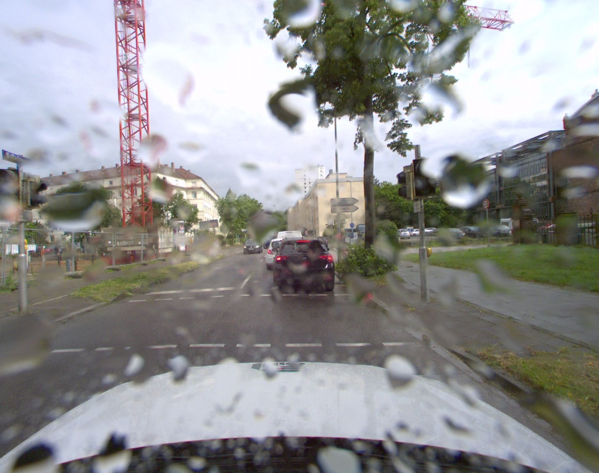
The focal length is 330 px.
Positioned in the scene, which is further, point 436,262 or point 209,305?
point 436,262

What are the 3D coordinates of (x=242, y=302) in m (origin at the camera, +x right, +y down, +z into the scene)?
(-1.59, 1.77, 8.72)

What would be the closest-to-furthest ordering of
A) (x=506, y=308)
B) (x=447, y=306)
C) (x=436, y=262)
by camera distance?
(x=506, y=308) → (x=447, y=306) → (x=436, y=262)

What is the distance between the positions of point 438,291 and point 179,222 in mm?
35494

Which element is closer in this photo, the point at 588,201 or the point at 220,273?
the point at 220,273

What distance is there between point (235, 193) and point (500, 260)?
2329 inches

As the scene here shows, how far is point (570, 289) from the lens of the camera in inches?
291

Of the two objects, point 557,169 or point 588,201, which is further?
point 557,169

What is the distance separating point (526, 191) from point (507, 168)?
55.9 m

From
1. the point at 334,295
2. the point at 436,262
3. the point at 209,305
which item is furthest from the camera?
the point at 436,262

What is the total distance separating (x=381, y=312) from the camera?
1065 cm

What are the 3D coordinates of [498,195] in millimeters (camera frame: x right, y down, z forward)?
(41815, -8552, 73126)

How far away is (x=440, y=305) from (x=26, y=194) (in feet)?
29.8

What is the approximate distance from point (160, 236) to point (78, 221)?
2139cm

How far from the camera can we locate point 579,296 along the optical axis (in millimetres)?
6692

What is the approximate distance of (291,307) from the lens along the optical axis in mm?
8910

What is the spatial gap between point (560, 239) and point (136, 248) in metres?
29.3

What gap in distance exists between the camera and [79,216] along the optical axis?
41678 millimetres

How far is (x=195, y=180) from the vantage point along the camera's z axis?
77.1 meters

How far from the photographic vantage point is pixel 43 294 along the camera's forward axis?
8.69 meters

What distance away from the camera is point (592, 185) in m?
51.9

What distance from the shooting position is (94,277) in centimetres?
1328

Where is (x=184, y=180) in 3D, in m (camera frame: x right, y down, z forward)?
(-28.04, -13.29, 76.55)
